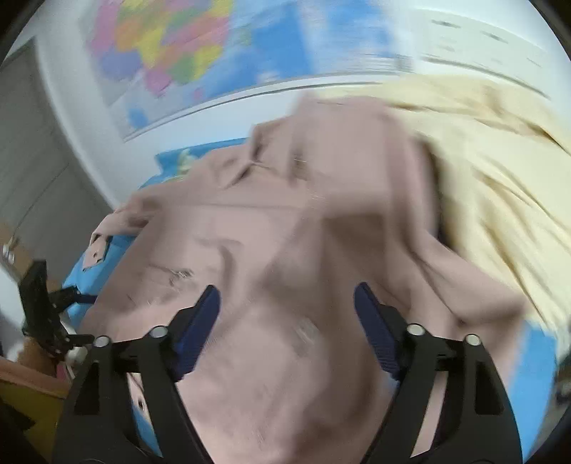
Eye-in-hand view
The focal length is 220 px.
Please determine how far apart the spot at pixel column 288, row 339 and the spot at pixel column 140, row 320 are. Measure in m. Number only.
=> 0.215
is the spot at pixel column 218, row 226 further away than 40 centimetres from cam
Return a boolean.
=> False
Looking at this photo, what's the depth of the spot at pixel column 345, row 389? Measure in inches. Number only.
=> 6.0
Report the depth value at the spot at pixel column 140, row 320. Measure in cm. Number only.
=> 24.7
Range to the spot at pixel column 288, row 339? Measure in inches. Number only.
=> 7.8
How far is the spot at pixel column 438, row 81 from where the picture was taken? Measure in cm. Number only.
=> 19.8
